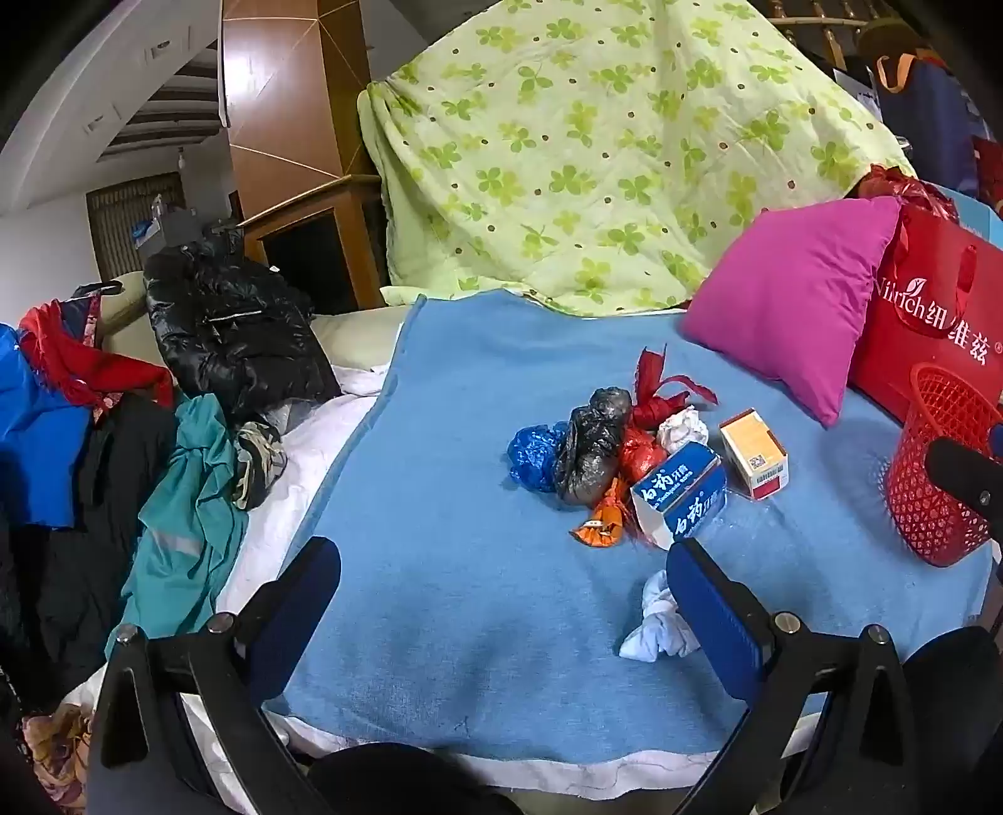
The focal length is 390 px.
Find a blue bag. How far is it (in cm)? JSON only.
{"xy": [533, 455], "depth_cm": 38.8}
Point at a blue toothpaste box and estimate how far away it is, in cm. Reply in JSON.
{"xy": [681, 496], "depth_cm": 29.6}
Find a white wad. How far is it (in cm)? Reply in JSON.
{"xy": [659, 621], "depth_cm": 23.0}
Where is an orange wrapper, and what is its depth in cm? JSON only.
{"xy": [605, 521], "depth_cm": 32.6}
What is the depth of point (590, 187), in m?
0.893
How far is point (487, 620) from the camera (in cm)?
29.0
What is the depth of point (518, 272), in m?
0.907
